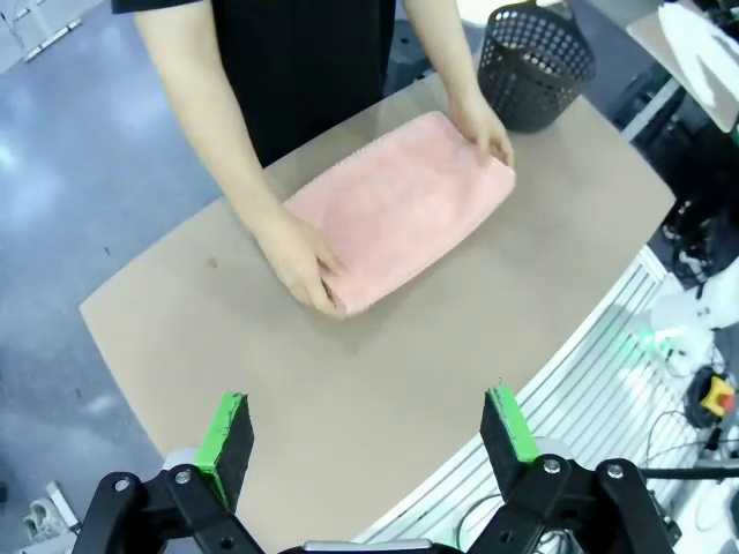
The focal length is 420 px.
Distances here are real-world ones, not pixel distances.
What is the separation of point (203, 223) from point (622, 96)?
272.9cm

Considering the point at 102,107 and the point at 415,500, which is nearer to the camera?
the point at 415,500

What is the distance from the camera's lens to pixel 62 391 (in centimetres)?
137.8

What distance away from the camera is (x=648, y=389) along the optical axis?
82.0cm

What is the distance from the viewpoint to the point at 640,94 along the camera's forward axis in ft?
6.522

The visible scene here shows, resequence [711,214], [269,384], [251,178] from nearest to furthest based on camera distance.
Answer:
[251,178] < [269,384] < [711,214]

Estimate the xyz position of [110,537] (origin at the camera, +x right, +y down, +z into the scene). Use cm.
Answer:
(-5.7, 5.6, 6.8)

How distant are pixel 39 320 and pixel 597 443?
6.830ft

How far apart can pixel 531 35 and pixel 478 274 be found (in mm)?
572

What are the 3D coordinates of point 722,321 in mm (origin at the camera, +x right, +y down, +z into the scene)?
(751, 80, 657)

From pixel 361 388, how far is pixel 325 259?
21.0 cm

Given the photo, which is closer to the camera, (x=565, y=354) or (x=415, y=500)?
(x=415, y=500)

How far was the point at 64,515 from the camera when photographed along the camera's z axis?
1.183m

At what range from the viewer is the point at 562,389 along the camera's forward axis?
80.7 centimetres

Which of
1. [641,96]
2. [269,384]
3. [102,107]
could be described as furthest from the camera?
[641,96]

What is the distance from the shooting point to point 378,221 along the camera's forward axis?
0.689 m

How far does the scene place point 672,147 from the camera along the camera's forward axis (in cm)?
213.7

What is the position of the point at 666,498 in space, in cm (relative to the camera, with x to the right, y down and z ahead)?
(73.3, 52.6, 74.0)

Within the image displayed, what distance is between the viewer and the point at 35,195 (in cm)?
162.4

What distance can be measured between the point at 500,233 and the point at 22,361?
194.5 cm

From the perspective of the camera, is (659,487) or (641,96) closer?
(659,487)

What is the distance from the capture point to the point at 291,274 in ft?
1.878

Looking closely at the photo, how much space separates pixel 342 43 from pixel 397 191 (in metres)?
0.273
